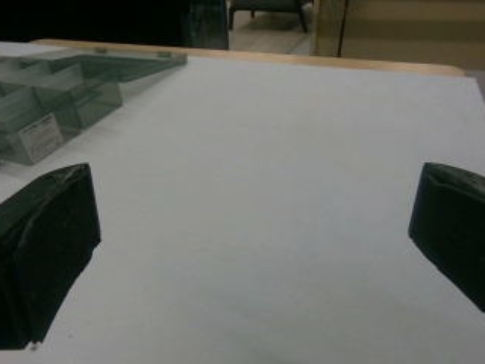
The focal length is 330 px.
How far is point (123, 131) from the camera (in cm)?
31.3
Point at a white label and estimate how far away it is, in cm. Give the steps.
Location: (41, 138)
Endpoints: (24, 147), (58, 130)
Size in the image = sqrt((58 - 24)**2 + (147 - 130)**2) = 38 px
Physical size ~ 3.2 cm
Depth = focal length * physical size / size in the image = 330 * 3.2 / 38 = 27.8 cm
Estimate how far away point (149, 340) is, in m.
0.15
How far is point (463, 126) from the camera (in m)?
0.27
